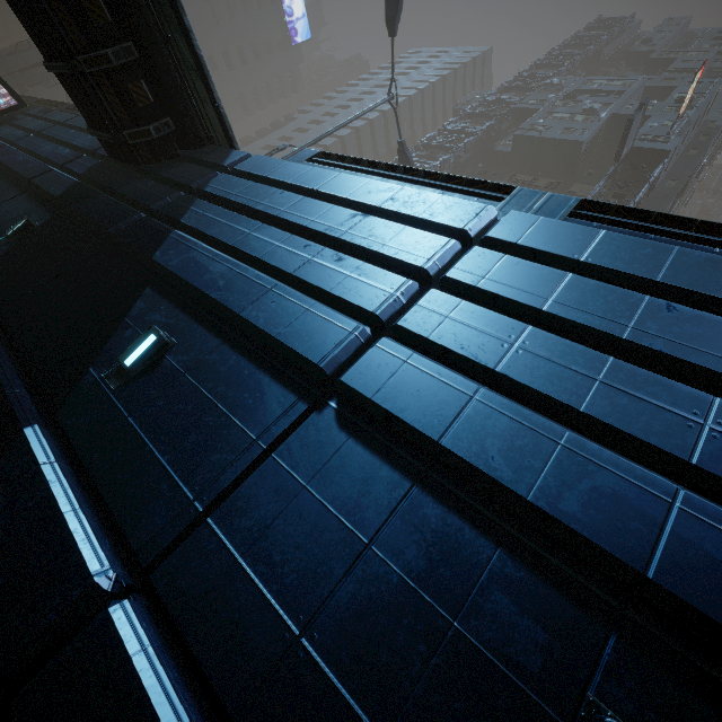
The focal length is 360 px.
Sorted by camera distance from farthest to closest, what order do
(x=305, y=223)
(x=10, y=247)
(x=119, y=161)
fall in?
(x=119, y=161), (x=10, y=247), (x=305, y=223)

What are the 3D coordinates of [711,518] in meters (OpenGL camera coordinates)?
(2.28, -1.02, -2.35)

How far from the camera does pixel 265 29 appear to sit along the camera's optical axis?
63594mm

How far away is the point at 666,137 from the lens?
27625 mm

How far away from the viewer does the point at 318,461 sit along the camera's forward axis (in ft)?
10.9

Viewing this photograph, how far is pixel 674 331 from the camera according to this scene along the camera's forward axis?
3.30 metres

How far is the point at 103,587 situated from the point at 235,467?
1262mm

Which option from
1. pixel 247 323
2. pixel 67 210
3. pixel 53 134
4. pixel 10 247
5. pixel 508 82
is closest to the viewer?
pixel 247 323

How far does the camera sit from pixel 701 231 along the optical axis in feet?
16.0

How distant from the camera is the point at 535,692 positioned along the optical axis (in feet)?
7.02

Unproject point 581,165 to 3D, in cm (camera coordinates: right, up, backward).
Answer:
(1945, 1727, -3184)

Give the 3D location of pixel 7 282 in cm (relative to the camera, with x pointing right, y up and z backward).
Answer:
(-657, 146, -671)

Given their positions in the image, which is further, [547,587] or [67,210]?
[67,210]

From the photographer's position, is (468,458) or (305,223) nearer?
(468,458)

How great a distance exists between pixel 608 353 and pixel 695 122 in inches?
1658

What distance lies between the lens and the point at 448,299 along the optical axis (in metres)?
4.07

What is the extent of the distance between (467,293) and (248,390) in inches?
107

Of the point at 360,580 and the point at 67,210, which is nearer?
the point at 360,580

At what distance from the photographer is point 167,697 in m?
2.29

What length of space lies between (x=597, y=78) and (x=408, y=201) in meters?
47.7

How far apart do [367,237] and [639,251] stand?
3271 mm

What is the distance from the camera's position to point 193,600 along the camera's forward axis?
2.77m

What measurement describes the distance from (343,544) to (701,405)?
9.85 ft
